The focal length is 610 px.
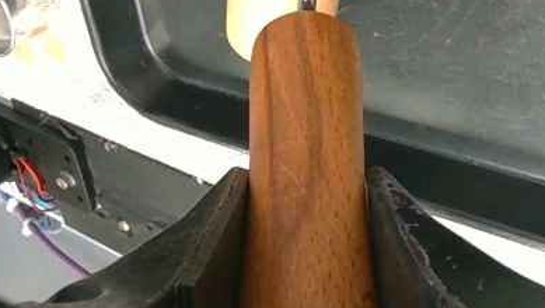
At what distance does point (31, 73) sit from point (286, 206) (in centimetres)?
35.4

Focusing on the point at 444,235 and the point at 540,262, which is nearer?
the point at 444,235

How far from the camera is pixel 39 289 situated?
2.195ft

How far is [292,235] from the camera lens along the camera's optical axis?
0.115 m

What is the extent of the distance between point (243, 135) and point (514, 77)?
0.444ft

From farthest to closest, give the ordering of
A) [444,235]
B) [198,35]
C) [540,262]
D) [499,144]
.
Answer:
[198,35]
[540,262]
[499,144]
[444,235]

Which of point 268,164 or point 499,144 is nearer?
point 268,164

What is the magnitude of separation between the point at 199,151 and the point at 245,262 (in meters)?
0.253

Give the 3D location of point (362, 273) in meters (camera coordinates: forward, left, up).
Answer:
(0.113, -0.017, -0.022)

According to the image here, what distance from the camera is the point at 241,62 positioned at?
0.994ft

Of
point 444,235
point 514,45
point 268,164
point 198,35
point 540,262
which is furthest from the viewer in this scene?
point 198,35

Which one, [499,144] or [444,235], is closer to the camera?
[444,235]

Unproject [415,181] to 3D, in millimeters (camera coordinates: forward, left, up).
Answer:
(271, -64, -12)

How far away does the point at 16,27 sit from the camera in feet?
1.139

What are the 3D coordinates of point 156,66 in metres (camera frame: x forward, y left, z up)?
(0.339, 0.064, 0.049)

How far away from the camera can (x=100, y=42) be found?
0.324m

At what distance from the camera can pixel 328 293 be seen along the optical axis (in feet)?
0.354

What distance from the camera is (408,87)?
25.5 centimetres

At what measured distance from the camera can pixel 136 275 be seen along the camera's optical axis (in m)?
0.085

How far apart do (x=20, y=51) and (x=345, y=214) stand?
35.7 centimetres

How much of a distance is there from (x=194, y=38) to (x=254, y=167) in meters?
0.194

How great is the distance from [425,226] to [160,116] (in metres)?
0.244

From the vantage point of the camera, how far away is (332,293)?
0.108 metres
